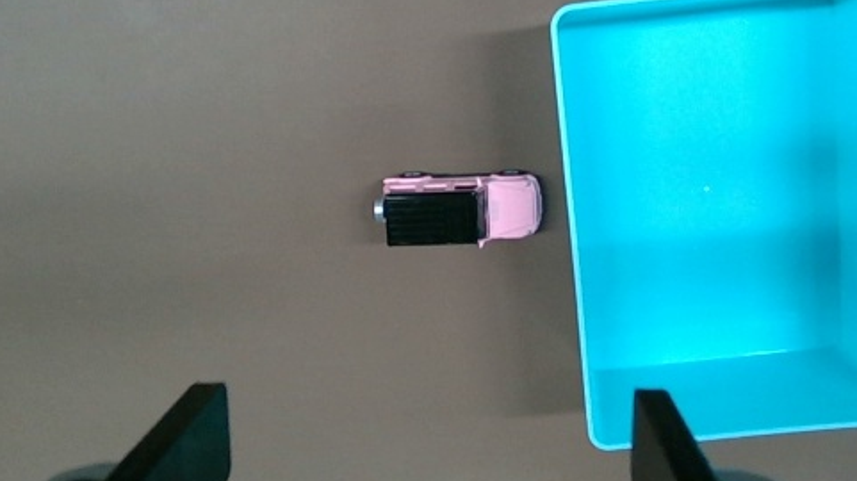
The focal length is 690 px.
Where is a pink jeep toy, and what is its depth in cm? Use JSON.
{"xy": [424, 207], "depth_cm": 53.4}
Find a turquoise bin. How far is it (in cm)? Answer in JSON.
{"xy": [745, 122], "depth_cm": 55.6}
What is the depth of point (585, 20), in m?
0.528
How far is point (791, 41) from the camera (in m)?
0.545
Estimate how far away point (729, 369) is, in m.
0.572
